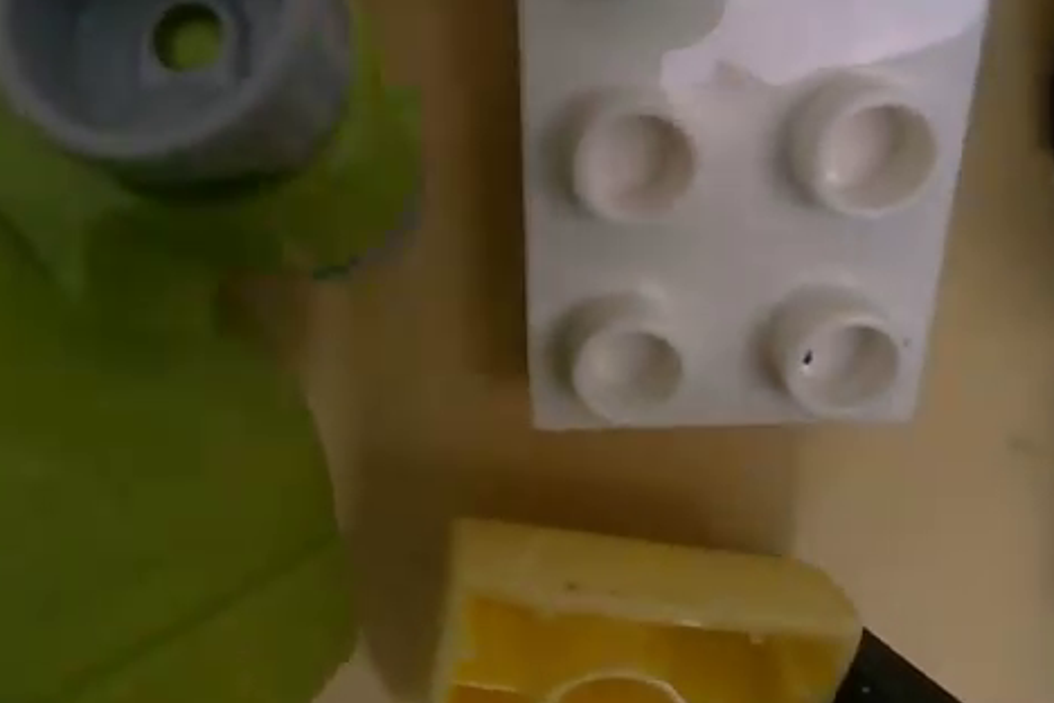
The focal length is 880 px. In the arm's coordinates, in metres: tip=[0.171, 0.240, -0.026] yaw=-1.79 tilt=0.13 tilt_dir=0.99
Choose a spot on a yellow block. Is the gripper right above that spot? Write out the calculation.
Yellow block: at (633, 690)
Where the gripper would land: (480, 629)
Error right in the image ≈ 0.015 m
Error up in the image ≈ 0.008 m, ignoring height (the point only appears below the landing spot because of the viewpoint)
Image right, in the arm's axes = (cos(yaw), sin(yaw)) = (cos(-1.79), sin(-1.79)) = (-0.217, -0.976)
Image up, in the arm's axes = (-sin(yaw), cos(yaw)) = (0.976, -0.217)
Move = error right × image right + error up × image up = 0.015 × (-0.217, -0.976) + 0.008 × (0.976, -0.217) = (0.005, -0.016) m
Target = tip + move = (0.171, 0.240) + (0.005, -0.016) = (0.176, 0.224) m
Distance to move = √(0.005² + (-0.016)²) = 0.017 m
Lined up (within 0.02 m)? 0.017 < 0.02, so yes
